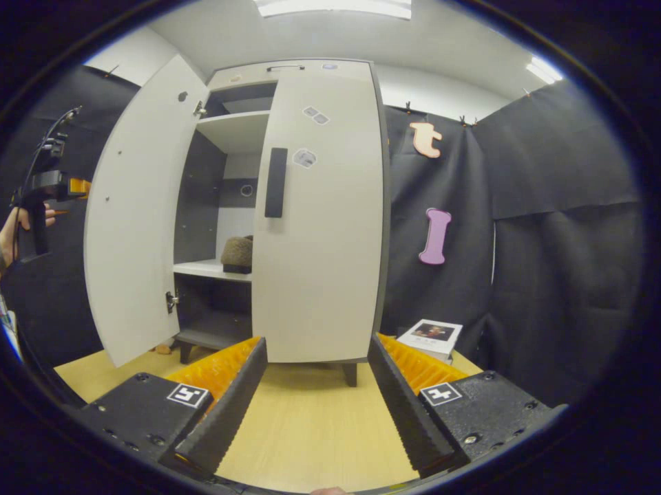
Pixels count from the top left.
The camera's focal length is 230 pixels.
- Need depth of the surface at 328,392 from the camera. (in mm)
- It's 427 mm away.
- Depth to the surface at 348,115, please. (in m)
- 0.425 m.
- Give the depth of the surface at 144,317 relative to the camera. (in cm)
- Maybe 32.0 cm.
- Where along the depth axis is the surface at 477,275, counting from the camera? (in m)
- 0.971 m or so.
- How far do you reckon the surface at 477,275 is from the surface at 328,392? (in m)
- It's about 0.980 m.
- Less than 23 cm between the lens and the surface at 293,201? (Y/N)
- N.
